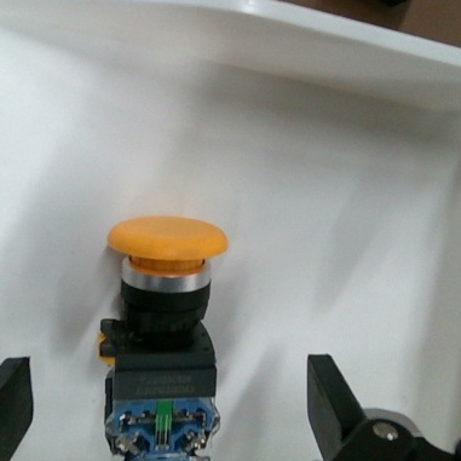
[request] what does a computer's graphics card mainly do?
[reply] renders images for the display
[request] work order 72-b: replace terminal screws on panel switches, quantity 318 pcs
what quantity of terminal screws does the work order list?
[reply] the work order lists 318 pcs.
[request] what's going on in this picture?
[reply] a push button switch with a rounded orange top sits in a white tray, with black gripper fingers reaching in from the lower edges.
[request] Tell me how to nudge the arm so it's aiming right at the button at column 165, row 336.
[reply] 0 millimeters left, then 16 millimeters up
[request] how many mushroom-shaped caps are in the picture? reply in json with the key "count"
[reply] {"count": 1}
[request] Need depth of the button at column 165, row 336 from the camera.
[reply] 149 millimeters
